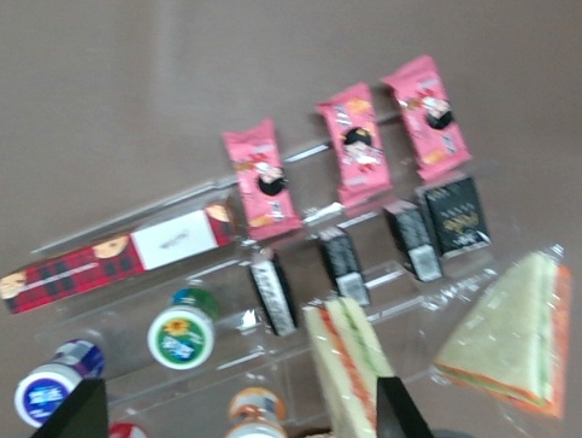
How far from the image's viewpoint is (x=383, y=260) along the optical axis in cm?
56.8

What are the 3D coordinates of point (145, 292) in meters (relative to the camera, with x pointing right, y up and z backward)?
(-0.172, -0.087, -0.542)

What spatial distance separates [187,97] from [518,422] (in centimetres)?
59.8

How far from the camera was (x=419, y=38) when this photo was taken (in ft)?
1.830

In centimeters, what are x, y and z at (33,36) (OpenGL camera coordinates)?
(-30.0, 21.2, -52.7)

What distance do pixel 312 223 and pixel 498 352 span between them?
0.256 metres

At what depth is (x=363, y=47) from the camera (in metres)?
0.555

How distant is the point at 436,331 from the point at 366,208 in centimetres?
18.4

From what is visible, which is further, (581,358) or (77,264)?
(581,358)

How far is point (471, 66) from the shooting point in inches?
22.27

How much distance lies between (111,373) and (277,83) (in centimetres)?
40.2

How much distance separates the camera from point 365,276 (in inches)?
22.47

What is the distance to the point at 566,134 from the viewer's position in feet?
1.912

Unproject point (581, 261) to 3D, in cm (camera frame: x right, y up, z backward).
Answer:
(37.1, -5.4, -60.1)

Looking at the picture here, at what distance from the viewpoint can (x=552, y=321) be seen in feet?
1.270

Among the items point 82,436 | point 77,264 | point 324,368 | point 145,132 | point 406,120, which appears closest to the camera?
point 82,436

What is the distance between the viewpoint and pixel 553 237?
0.596m

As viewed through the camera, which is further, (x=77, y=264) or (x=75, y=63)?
(x=75, y=63)

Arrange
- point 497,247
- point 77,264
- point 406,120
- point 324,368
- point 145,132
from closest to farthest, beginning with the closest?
point 324,368, point 77,264, point 406,120, point 145,132, point 497,247

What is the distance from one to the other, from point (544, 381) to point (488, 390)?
5.0 cm

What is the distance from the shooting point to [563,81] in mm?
575

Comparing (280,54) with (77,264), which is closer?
(77,264)

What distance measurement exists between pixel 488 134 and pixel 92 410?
0.561m
